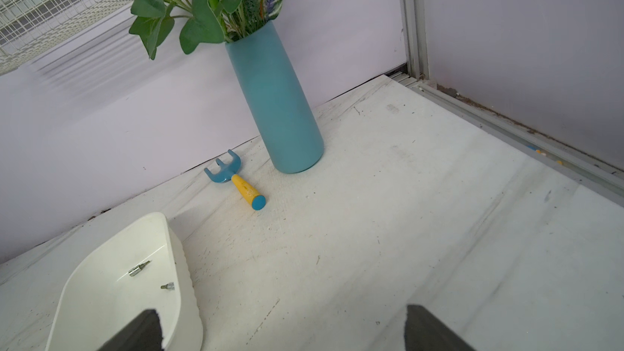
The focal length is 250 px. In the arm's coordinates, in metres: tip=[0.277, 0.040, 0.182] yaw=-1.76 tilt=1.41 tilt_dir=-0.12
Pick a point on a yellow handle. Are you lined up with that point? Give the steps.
Yellow handle: pixel (255, 199)
Spot straight below the gripper: below the picture
Error right in the picture ≈ -0.107 m
Error up in the picture ≈ 0.256 m
Picture right, in the arm's axes = (cos(yaw), sin(yaw)) = (cos(-1.76), sin(-1.76)) = (-0.188, -0.982)
Picture up, in the arm's axes = (-sin(yaw), cos(yaw)) = (0.982, -0.188)
Move = error right * picture right + error up * picture up = -0.107 * (-0.188, -0.982) + 0.256 * (0.982, -0.188) = (0.272, 0.057) m
Target = tip + move = (0.277, 0.040) + (0.272, 0.057) = (0.549, 0.097) m
Length of the move = sqrt(0.272^2 + 0.057^2) = 0.278 m
Lined up (within 0.02 m)? 0.278 >= 0.02, so no
